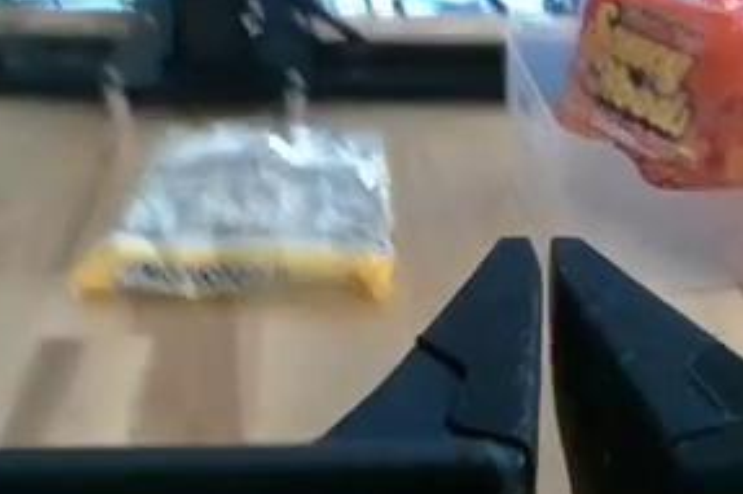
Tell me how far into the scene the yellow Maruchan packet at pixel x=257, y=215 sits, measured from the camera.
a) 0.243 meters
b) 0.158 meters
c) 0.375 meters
c)
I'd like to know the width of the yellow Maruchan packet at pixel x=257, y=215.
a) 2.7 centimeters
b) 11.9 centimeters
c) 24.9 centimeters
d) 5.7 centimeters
b)
